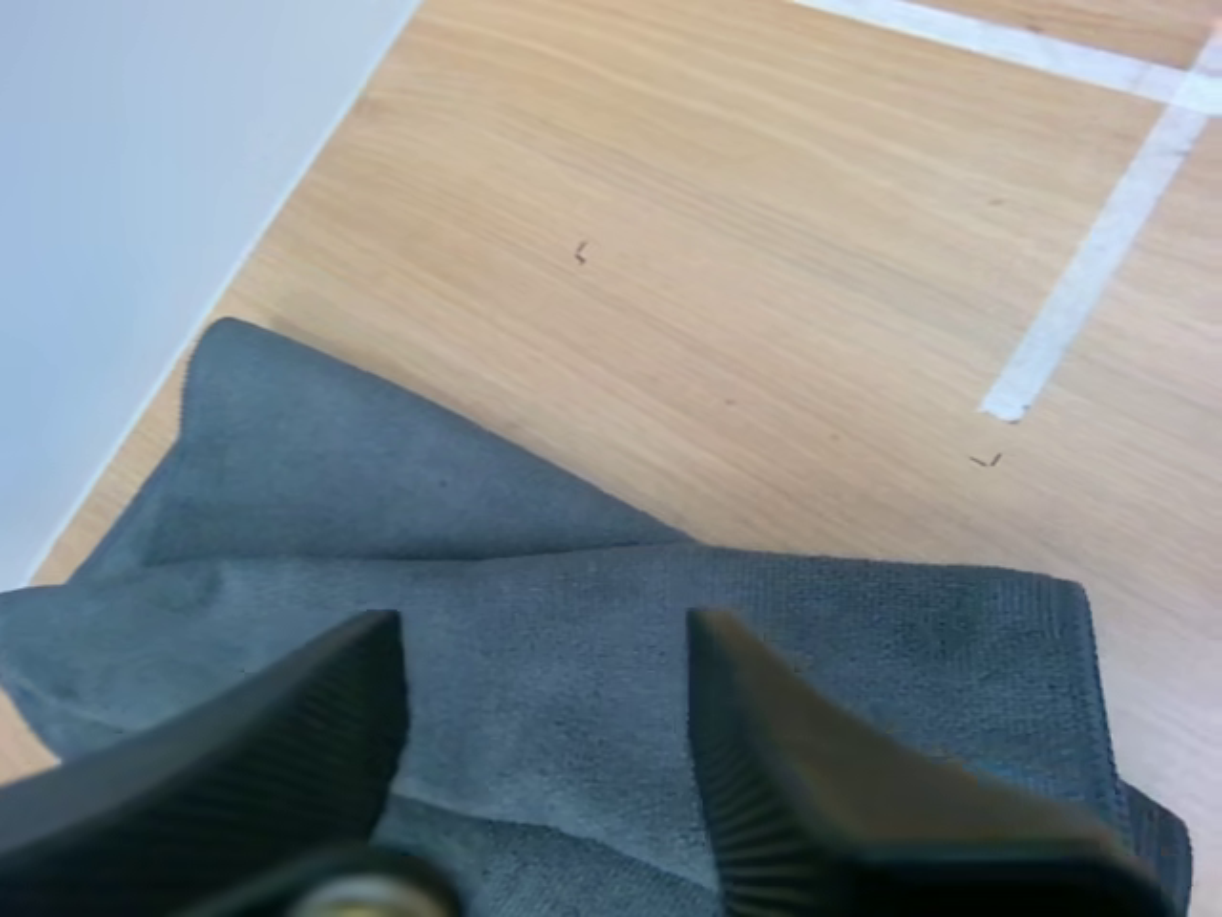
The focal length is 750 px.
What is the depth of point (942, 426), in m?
0.223
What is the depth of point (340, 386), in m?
0.279
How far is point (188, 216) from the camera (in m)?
0.301
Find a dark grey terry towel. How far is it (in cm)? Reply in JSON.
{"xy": [316, 495], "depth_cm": 27.7}
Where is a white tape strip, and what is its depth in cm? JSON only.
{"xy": [1165, 151], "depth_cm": 22.3}
